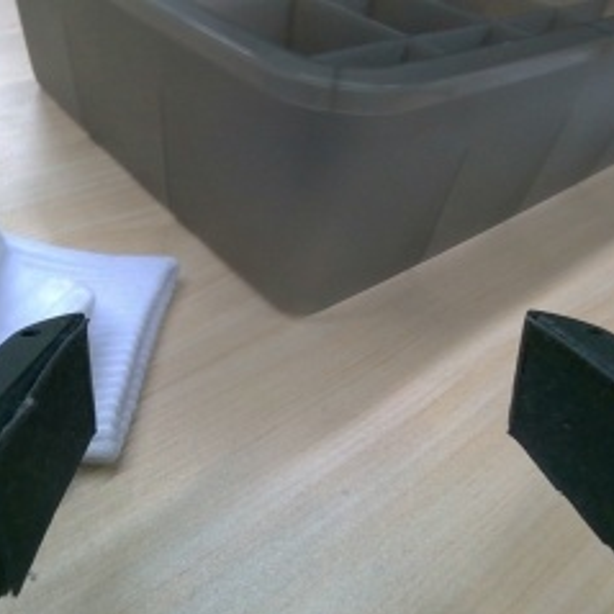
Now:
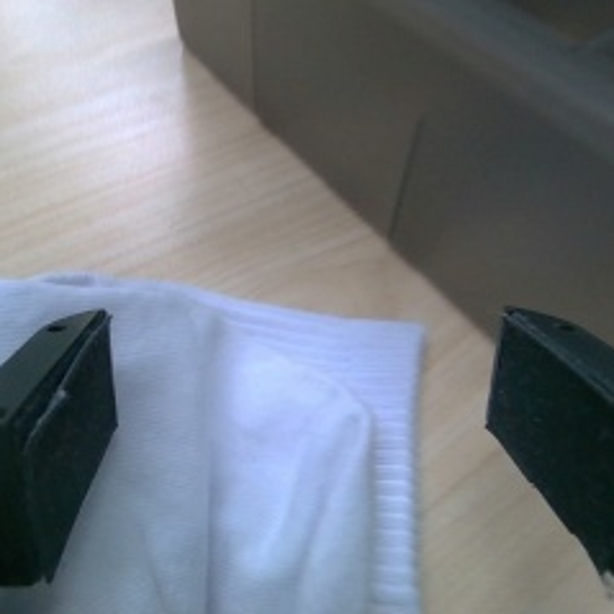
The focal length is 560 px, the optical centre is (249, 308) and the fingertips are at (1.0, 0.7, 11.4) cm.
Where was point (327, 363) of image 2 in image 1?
[87, 285]
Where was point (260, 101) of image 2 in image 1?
[85, 116]
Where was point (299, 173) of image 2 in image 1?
[112, 169]
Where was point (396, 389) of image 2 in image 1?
[138, 298]
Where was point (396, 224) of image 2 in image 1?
[170, 194]
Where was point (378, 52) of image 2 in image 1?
[128, 43]
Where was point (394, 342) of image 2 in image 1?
[146, 268]
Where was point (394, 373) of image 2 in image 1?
[138, 288]
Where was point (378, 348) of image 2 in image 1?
[134, 274]
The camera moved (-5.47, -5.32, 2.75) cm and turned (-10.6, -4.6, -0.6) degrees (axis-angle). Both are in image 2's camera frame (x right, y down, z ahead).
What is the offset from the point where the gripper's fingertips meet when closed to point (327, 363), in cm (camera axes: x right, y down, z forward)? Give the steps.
In image 1: (87, 285)
Lens distortion: small
Corrected for the turn = (87, 285) rotated by (10.6, 4.6, 0.6) degrees = (132, 179)
Disparity in x = 132 − 327 = -195 px
Pixels from centre = 132 − 249 = -117 px
Depth = (focal length × move right − pixels from centre × move ahead) / disparity = (560 × (-5.47) − (-117) × 2.75) / (-195) = (-3063.2 − (-321.75)) / (-195) = -2741.45 / (-195) = 14.1 cm
Right of the camera = (x − centre x) × depth / focal length = (327 − 249) × 14.1 / 560 = 2.0 cm
Down from the camera = (y − centre y) × depth / focal length = (363 − 308) × 14.1 / 560 = 1.4 cm
From the fingertips = (right, down, depth) − fingertips = (2.0, 1.4, 14.1) − (1.0, 0.7, 11.4) = (1.0, 0.7, 2.7) cm
Between the fingers? no
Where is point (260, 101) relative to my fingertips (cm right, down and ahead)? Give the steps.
In image 1: (85, 116)
Lens distortion: small
Corrected for the turn = (85, 116) rotated by (10.6, 4.6, 0.6) degrees = (124, -5)
Disparity in x = 124 − 260 = -136 px
Pixels from centre = 124 − 249 = -125 px
Depth = (focal length × move right − pixels from centre × move ahead) / disparity = (560 × (-5.47) − (-125) × 2.75) / (-136) = (-3063.2 − (-343.75)) / (-136) = -2719.45 / (-136) = 20.0 cm
Right of the camera = (x − centre x) × depth / focal length = (260 − 249) × 20.0 / 560 = 0.4 cm
Down from the camera = (y − centre y) × depth / focal length = (101 − 308) × 20.0 / 560 = -7.4 cm
From the fingertips = (right, down, depth) − fingertips = (0.4, -7.4, 20.0) − (1.0, 0.7, 11.4) = (-0.6, -8.1, 8.6) cm
Between the fingers? no
